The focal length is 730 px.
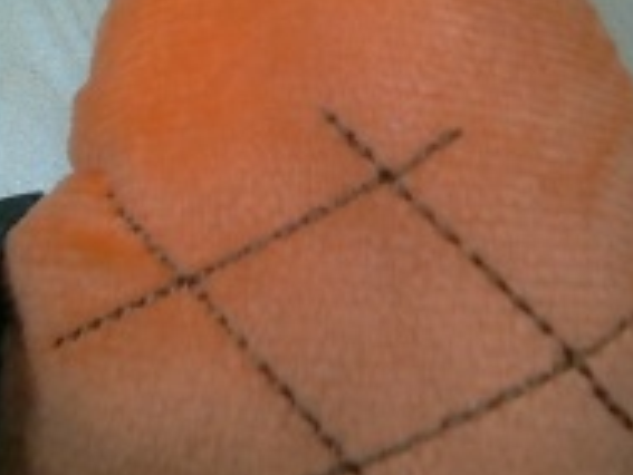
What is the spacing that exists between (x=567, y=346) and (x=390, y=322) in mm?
14

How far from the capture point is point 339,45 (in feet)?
0.23

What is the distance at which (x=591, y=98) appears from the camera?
7.3cm

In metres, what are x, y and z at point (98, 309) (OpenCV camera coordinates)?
(-0.018, 0.006, 0.060)

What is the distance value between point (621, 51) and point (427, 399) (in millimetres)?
85

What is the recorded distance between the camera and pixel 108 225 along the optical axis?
0.201 ft

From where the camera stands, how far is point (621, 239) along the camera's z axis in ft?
0.21

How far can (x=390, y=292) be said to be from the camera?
58 millimetres

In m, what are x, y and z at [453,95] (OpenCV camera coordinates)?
(0.012, -0.013, 0.064)

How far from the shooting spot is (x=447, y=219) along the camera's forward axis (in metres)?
0.06

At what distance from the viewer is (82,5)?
0.416ft

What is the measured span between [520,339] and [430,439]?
0.01 metres

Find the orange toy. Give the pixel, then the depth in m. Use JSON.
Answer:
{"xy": [346, 245], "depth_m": 0.058}

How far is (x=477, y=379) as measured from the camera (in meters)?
0.06

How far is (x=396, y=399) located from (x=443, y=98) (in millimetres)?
26
